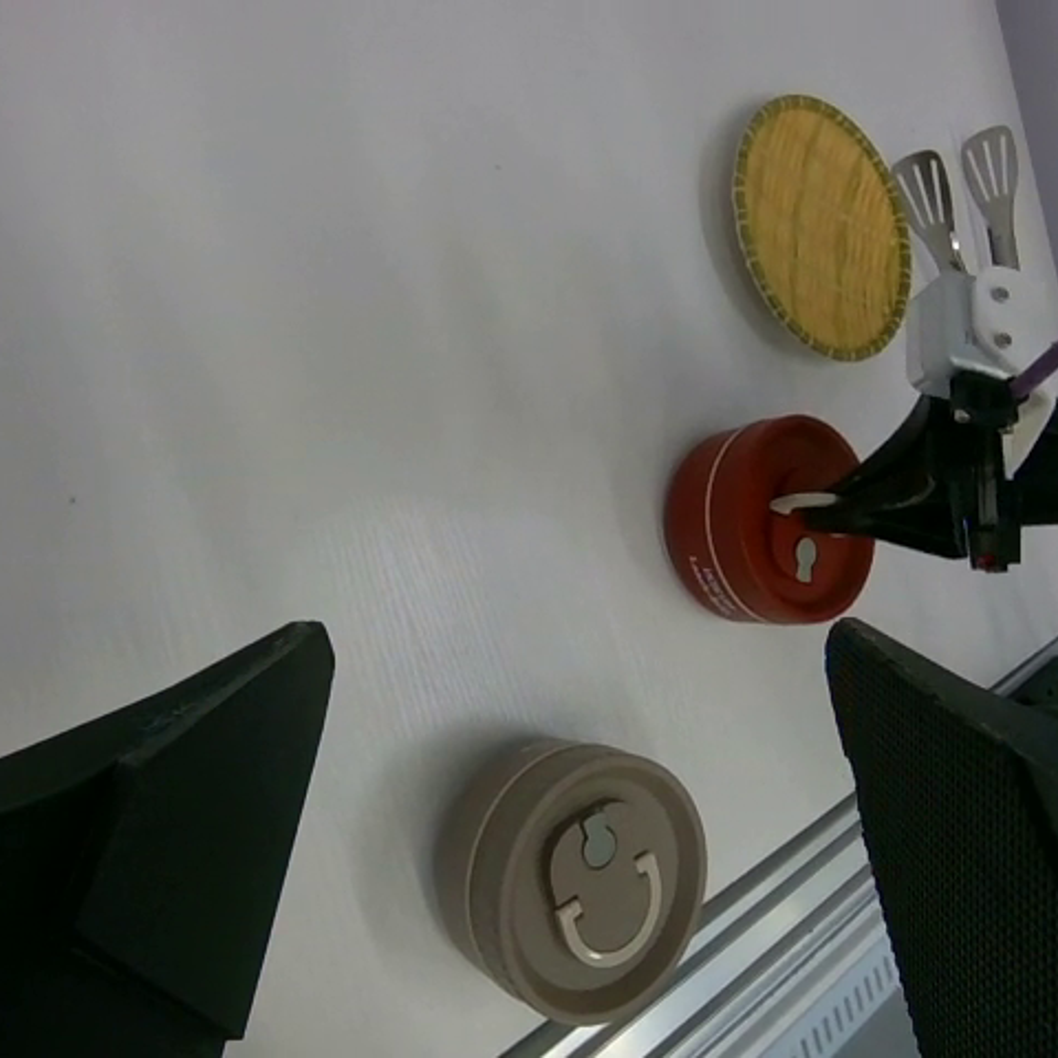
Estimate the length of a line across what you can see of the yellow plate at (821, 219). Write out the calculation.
Physical size ~ 17.6 cm
Endpoints: (773, 103), (870, 356)
Size in the image = sqrt((870 - 773)**2 + (356 - 103)**2) = 271 px
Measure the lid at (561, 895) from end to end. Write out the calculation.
Physical size ~ 10.7 cm
Endpoints: (513, 992), (632, 754)
Size in the image = sqrt((632 - 513)**2 + (992 - 754)**2) = 266 px
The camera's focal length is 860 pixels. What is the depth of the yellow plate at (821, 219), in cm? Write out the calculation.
Distance from the camera = focal length * physical size / size in the image = 860 * 17.6 / 271 = 55.9 cm
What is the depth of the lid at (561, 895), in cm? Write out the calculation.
Distance from the camera = focal length * physical size / size in the image = 860 * 10.7 / 266 = 34.6 cm
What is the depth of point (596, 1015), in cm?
36.7
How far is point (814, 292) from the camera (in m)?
0.571
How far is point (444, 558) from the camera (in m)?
0.410
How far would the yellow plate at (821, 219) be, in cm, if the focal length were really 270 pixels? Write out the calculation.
Distance from the camera = focal length * physical size / size in the image = 270 * 17.6 / 271 = 17.5 cm
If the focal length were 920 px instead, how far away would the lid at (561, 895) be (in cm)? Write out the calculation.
Distance from the camera = focal length * physical size / size in the image = 920 * 10.7 / 266 = 37.0 cm
